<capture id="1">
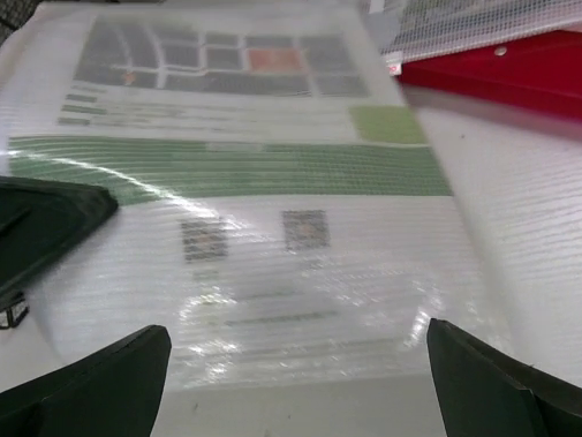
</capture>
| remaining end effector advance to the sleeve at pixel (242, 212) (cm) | 7.6 |
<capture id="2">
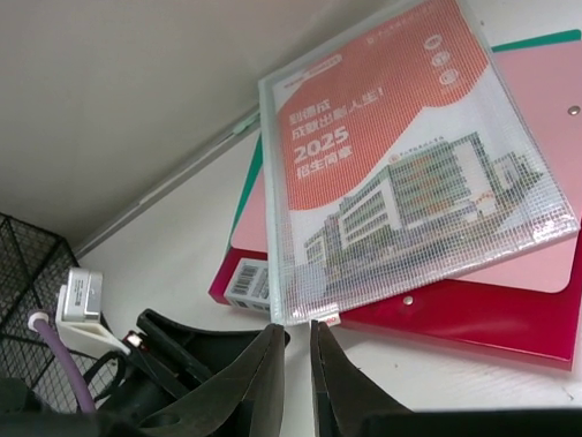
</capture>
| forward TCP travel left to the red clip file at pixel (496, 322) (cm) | 8.9 |
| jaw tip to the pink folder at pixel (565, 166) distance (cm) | 26.6 |
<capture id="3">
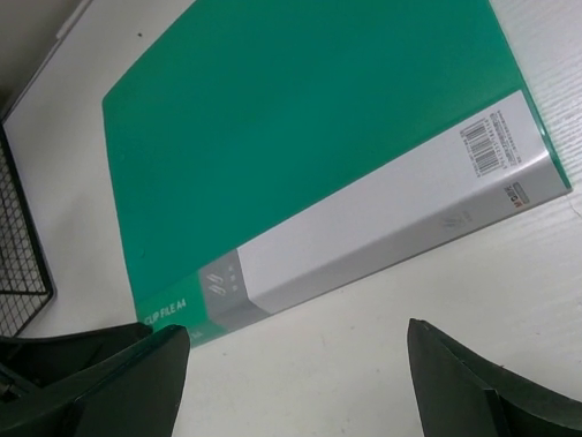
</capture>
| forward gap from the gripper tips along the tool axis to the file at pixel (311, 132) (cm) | 15.2 |
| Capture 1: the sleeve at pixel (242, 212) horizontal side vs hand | left |
